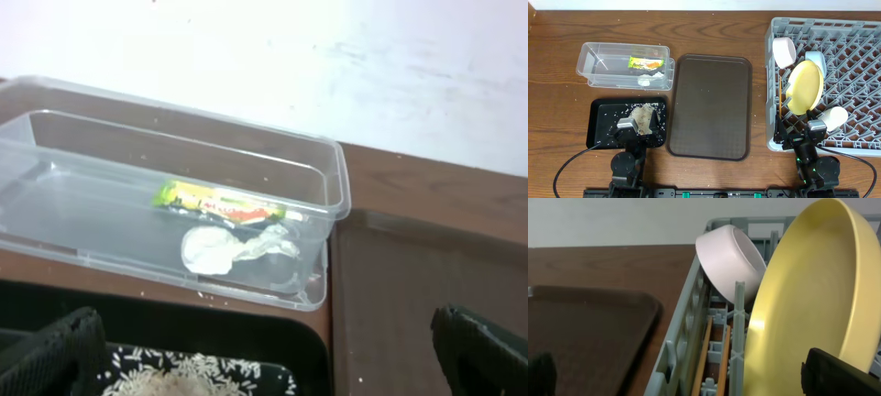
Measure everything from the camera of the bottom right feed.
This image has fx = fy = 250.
end effector tip to the plate at pixel (817,297) distance	17 cm
